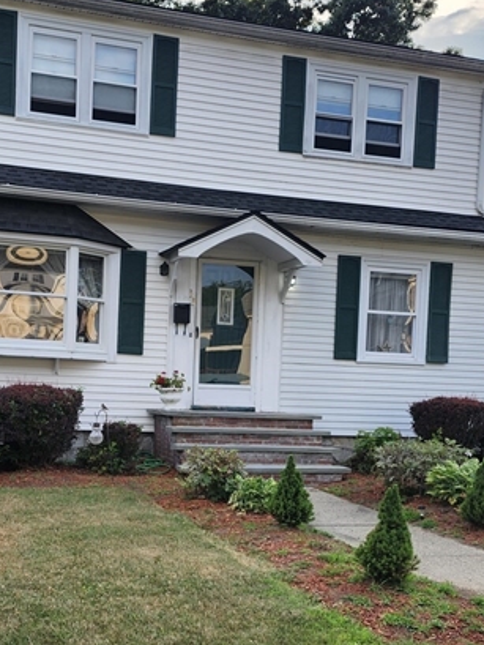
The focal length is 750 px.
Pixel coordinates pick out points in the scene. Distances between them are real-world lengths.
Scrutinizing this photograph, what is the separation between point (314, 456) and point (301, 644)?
6.48 meters

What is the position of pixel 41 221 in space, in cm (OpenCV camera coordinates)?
(-272, -135, 1025)

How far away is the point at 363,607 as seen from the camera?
4387mm

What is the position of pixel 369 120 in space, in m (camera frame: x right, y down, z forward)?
(2.02, -3.17, 12.42)

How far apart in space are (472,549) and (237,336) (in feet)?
18.9

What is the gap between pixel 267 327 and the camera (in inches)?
450

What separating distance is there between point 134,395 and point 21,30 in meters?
5.34

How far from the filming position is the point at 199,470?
794 cm

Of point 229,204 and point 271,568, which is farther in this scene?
point 229,204

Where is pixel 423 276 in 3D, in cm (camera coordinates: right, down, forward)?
(288, -70, 1216)

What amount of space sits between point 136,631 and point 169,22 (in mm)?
9810

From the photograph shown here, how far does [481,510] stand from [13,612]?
4.68m

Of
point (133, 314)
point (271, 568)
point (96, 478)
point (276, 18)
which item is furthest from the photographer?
point (276, 18)

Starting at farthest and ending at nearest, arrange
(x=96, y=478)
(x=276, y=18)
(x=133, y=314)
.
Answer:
1. (x=276, y=18)
2. (x=133, y=314)
3. (x=96, y=478)

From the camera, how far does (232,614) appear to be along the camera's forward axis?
4053 millimetres

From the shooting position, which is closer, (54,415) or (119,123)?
(54,415)

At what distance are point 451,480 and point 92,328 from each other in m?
5.40

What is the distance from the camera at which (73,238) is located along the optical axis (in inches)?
403

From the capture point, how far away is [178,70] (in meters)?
11.6

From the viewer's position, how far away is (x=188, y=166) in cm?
1153

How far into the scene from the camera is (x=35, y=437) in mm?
9065

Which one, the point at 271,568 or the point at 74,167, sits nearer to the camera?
the point at 271,568

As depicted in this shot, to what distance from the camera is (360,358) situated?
465 inches
